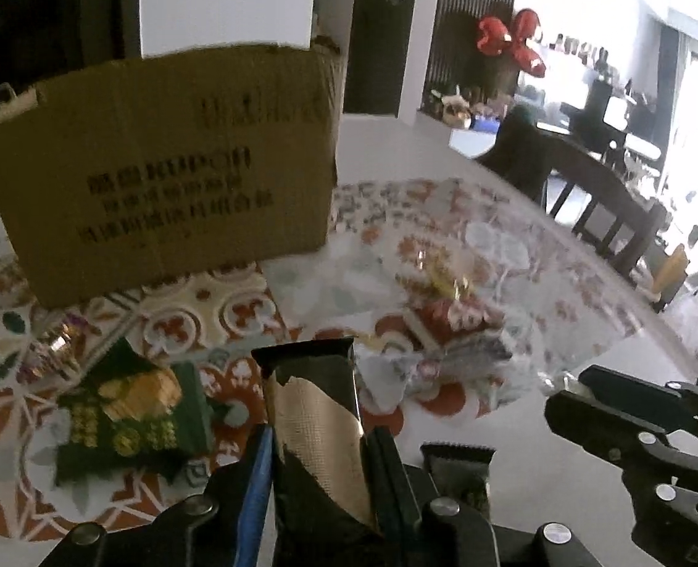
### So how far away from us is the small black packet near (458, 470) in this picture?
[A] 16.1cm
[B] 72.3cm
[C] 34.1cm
[A]

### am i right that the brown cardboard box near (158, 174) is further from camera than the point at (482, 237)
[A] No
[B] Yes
[A]

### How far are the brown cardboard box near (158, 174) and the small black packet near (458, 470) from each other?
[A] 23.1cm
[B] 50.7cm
[A]

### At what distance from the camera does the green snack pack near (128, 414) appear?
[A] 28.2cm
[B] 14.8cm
[B]

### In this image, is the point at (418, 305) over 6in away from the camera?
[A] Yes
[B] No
[A]

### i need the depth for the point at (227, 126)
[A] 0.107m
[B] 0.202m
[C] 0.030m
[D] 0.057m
[B]

